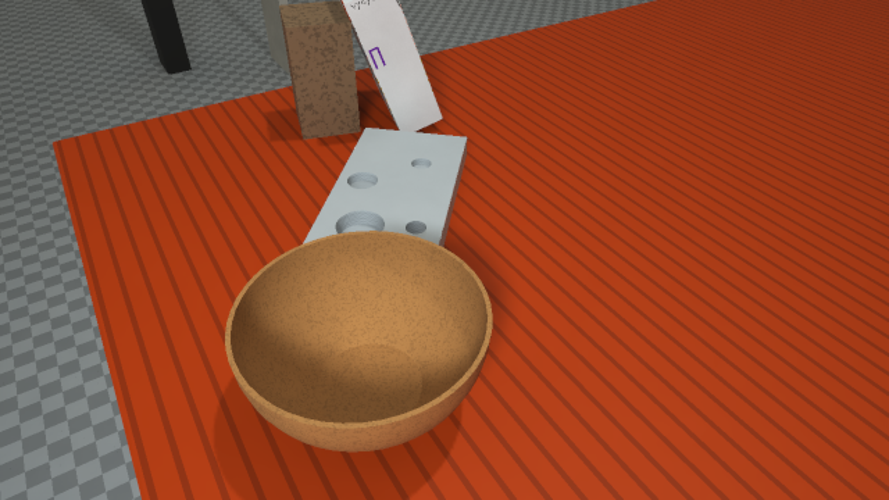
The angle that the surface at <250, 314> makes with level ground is 80 deg.
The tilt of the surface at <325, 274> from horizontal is 70 deg.
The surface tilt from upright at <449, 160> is 90 deg.
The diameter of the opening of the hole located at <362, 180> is 0.02 m.
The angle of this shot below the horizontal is 41 deg.
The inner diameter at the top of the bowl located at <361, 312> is 0.12 m.
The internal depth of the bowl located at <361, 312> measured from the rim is 0.05 m.
